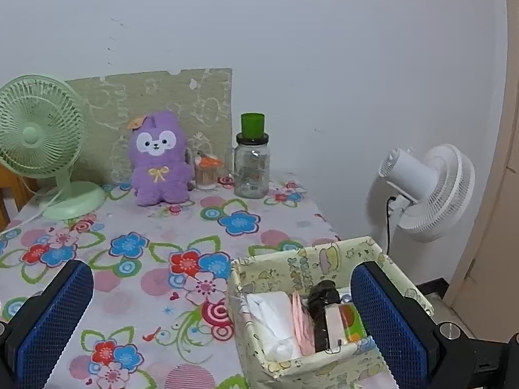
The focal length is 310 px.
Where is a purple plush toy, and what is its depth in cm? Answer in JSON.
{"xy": [163, 176], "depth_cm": 67.9}
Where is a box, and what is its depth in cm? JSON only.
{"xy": [275, 384], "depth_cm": 22.3}
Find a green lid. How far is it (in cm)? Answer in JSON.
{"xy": [253, 123], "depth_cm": 65.7}
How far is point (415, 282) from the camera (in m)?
1.15
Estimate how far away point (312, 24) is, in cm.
70.7
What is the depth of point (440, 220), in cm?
63.5
